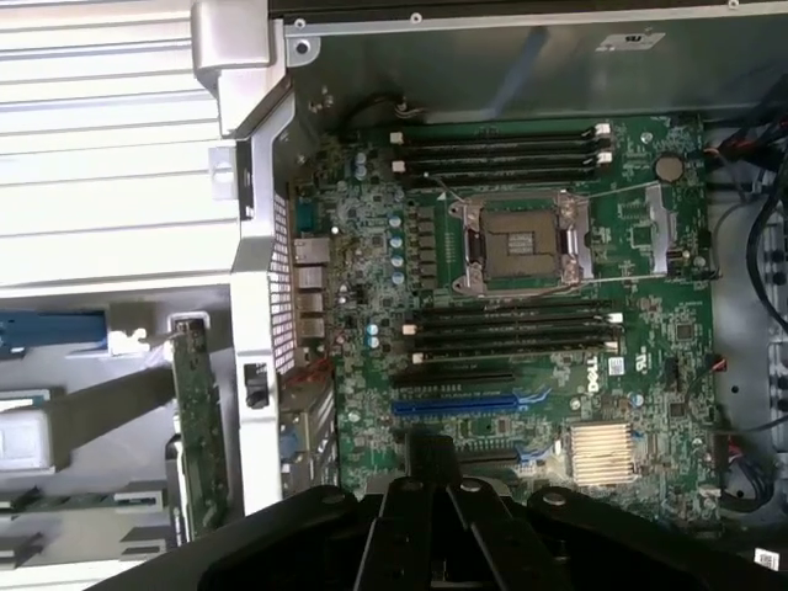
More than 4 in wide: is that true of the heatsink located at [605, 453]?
No
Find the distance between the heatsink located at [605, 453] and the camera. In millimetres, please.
Depth: 352 mm.
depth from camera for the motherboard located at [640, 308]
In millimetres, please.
Somewhere near 356 mm.
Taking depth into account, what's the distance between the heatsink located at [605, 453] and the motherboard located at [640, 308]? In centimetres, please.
That's roughly 11.0 cm.
